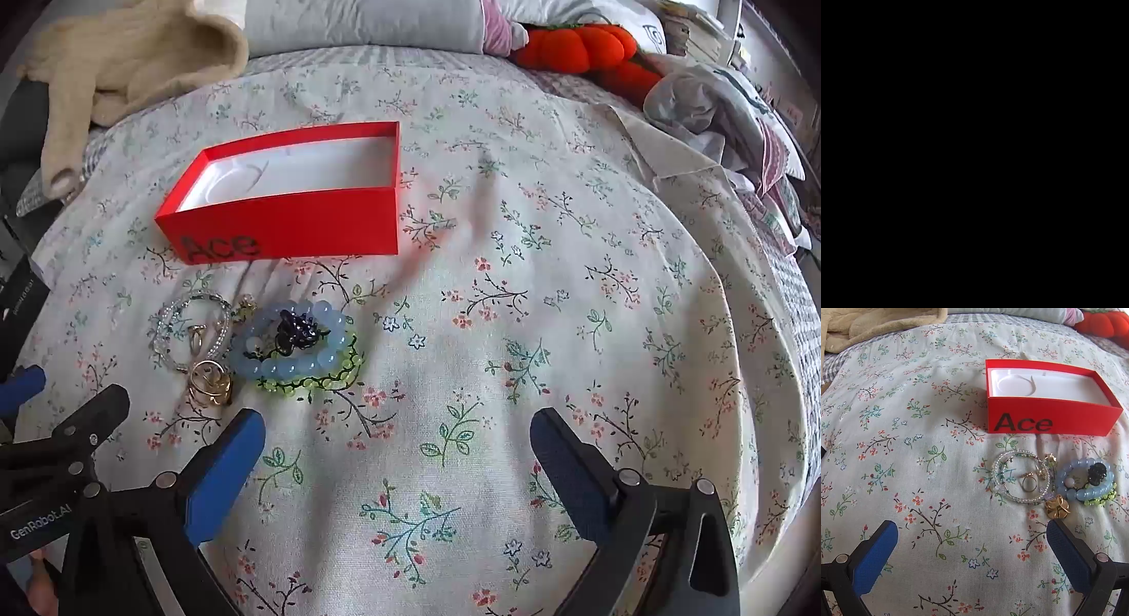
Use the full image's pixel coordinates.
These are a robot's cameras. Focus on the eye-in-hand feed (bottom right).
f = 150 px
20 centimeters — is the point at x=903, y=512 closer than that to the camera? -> Yes
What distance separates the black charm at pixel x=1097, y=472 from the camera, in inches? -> Around 6.2 inches.
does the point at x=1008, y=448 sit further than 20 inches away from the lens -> No
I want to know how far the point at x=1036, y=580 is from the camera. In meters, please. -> Its depth is about 0.118 meters.
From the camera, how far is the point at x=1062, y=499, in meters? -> The depth is 0.161 meters.
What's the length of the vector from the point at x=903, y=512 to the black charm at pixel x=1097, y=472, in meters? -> Around 0.209 meters.
